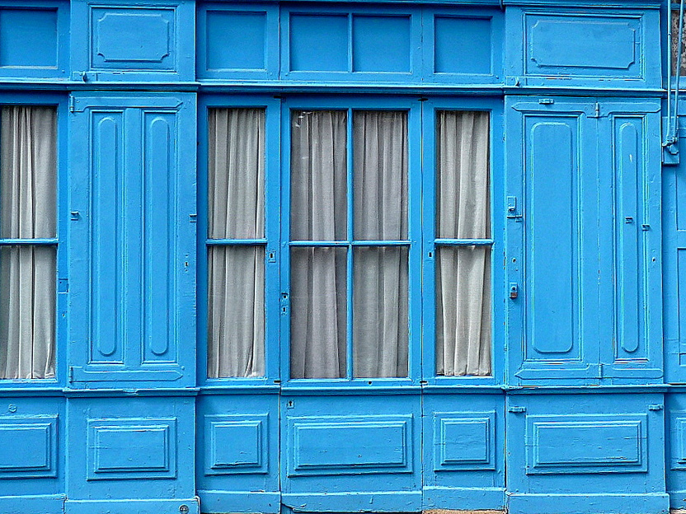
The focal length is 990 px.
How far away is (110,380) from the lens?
594 centimetres

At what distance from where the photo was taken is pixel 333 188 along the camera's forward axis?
20.2 feet

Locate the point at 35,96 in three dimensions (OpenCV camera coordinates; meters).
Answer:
(-1.85, -0.97, 5.92)

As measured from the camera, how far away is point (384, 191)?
6171mm

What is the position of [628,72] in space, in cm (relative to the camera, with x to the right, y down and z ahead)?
(179, -116, 610)

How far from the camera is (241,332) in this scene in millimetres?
6125

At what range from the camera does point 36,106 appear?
5952mm

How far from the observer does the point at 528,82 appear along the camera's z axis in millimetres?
6051

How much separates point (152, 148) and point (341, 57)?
1.29m

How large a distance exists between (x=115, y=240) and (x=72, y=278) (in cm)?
33

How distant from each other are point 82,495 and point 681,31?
4.62 meters

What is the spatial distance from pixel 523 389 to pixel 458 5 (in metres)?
2.41

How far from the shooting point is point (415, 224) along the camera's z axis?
6.16m

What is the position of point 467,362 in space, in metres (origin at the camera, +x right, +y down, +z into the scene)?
(0.78, 0.65, 6.22)

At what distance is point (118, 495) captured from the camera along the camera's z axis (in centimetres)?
597

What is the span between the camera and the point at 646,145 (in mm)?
6136

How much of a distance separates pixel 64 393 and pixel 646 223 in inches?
145

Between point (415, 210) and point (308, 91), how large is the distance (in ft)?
3.25
